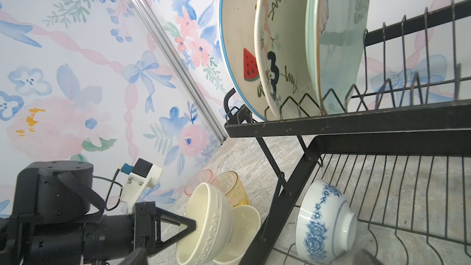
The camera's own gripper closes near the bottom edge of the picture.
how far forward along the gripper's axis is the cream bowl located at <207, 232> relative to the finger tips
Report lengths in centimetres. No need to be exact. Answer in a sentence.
The forward distance from the fingertips along the gripper's pointing direction to the cream bowl located at <207, 232> is 14 cm.
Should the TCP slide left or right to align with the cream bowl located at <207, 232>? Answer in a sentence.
Measured against the claw, the cream bowl located at <207, 232> lies left.
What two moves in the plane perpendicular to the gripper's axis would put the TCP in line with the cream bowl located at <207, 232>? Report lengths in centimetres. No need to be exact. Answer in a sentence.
Aligning the claw with the cream bowl located at <207, 232> in the gripper's frame takes 5 cm to the left and 15 cm down.
